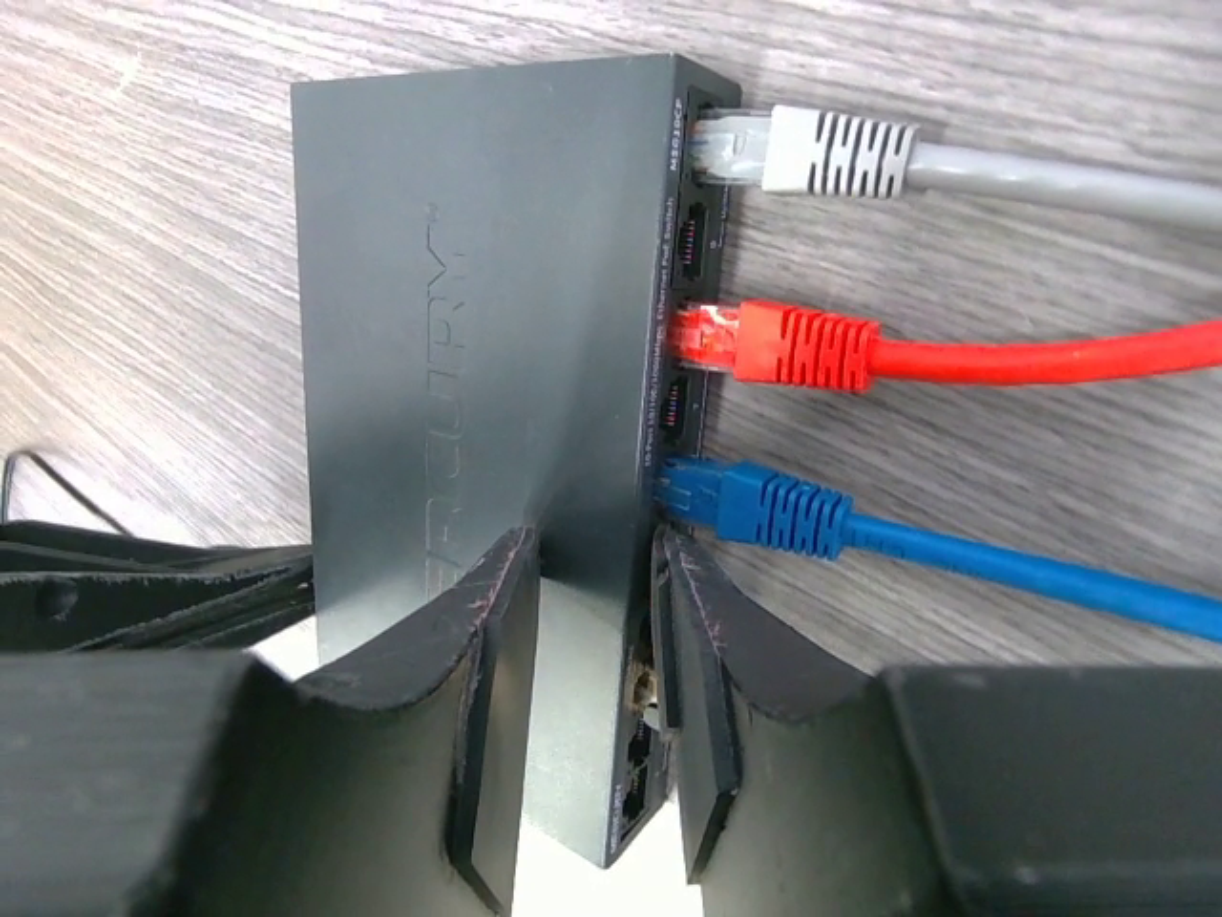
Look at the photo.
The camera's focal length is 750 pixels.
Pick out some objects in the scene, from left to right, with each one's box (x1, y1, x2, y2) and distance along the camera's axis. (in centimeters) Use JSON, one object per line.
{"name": "blue ethernet cable", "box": [655, 458, 1222, 642], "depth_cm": 13.4}
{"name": "red ethernet cable", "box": [670, 300, 1222, 392], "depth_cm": 12.5}
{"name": "gray ethernet cable", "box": [689, 105, 1222, 233], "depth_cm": 11.8}

